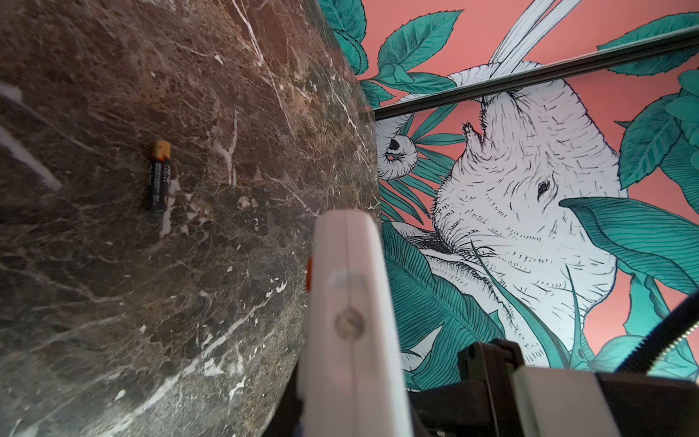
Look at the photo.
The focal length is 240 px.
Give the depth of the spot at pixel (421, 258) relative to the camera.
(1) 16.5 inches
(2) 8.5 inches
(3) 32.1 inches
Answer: (3)
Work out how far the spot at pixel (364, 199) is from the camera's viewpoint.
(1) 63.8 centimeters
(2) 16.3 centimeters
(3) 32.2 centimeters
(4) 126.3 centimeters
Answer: (1)
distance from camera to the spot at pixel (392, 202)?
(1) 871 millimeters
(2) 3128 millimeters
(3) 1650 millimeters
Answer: (1)
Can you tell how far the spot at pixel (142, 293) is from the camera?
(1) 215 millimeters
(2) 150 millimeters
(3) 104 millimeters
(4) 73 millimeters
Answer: (2)
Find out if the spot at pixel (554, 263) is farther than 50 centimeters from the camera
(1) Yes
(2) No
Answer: (1)
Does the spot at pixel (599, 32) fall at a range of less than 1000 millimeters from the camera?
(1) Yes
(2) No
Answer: (1)
